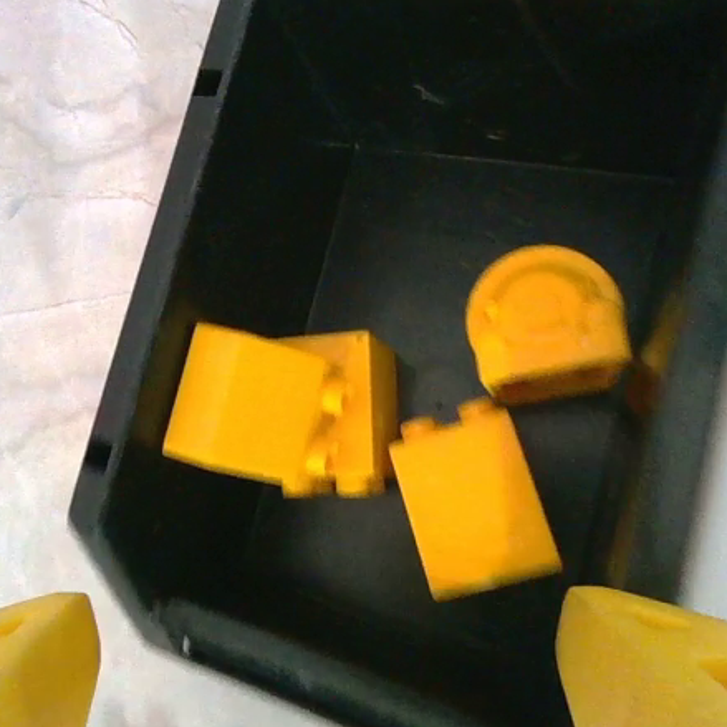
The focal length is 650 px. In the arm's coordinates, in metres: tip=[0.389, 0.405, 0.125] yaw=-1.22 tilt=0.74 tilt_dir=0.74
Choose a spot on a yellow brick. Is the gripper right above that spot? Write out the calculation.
Yellow brick: at (479, 525)
Spot straight below the gripper: (424, 580)
Offset right in the image ≈ 0.014 m
Offset up in the image ≈ 0.013 m
Image right, in the arm's axes = (cos(yaw), sin(yaw)) = (cos(-1.22), sin(-1.22)) = (0.344, -0.939)
Image up, in the arm's axes = (-sin(yaw), cos(yaw)) = (0.939, 0.344)
Move = offset right × image right + offset up × image up = 0.014 × (0.344, -0.939) + 0.013 × (0.939, 0.344) = (0.017, -0.009) m
New position = tip + move = (0.389, 0.405) + (0.017, -0.009) = (0.406, 0.396) m
Length of the move = √(0.017² + (-0.009)²) = 0.019 m
Lined up (within 0.02 m)? 0.019 < 0.02, so yes
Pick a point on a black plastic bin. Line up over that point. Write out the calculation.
Black plastic bin: at (383, 138)
Spot straight below the gripper: (424, 580)
Offset right in the image ≈ -0.009 m
Offset up in the image ≈ 0.132 m
Image right, in the arm's axes = (cos(yaw), sin(yaw)) = (cos(-1.22), sin(-1.22)) = (0.344, -0.939)
Image up, in the arm's axes = (-sin(yaw), cos(yaw)) = (0.939, 0.344)
Move = offset right × image right + offset up × image up = -0.009 × (0.344, -0.939) + 0.132 × (0.939, 0.344) = (0.121, 0.054) m
New position = tip + move = (0.389, 0.405) + (0.121, 0.054) = (0.510, 0.459) m
Length of the move = √(0.121² + 0.054²) = 0.133 m
Already lined up (within 0.02 m)? 0.133 ≥ 0.02, so no
